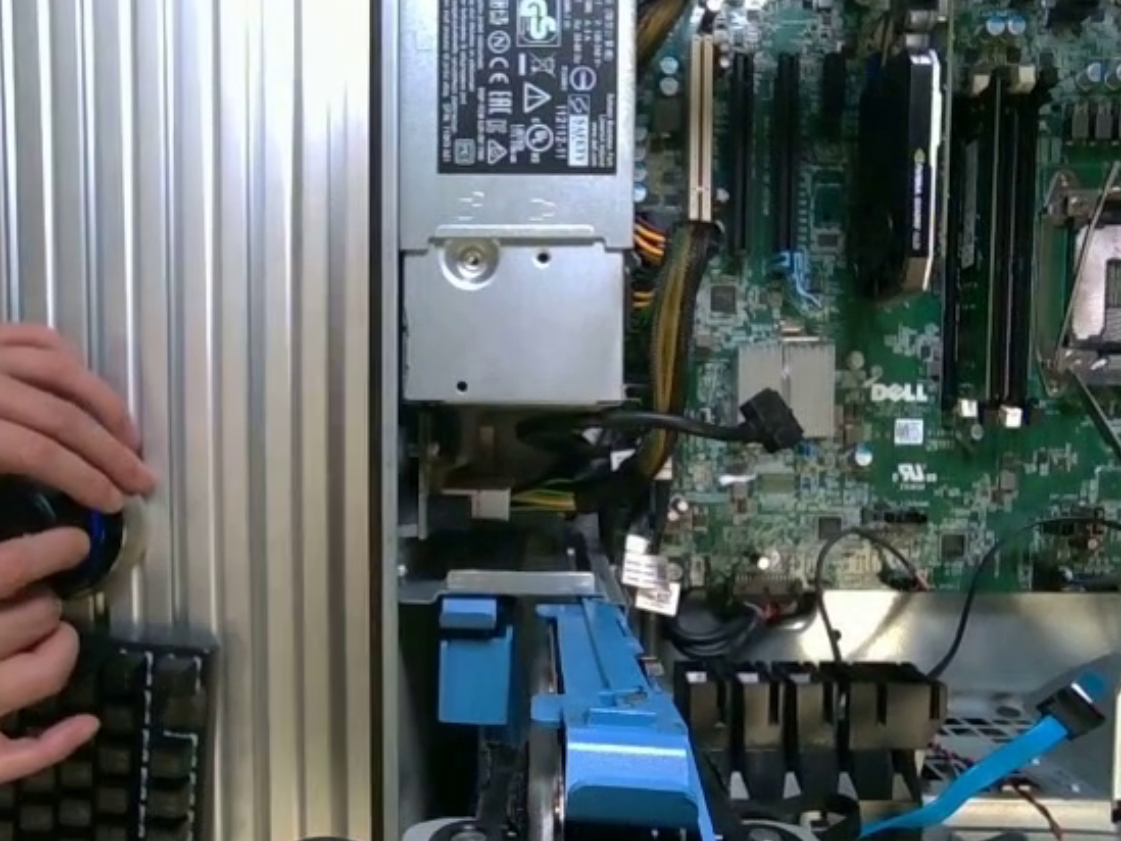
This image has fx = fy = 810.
Question: right or left: where does the round knob have to go to get to the blue bracket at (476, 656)?
Answer: right

Question: Is the blue bracket wider than what fits between fingers that open to 0.05m?
Answer: no

Question: Down or up in the picture: which way must the round knob go to end up at the blue bracket?
Answer: down

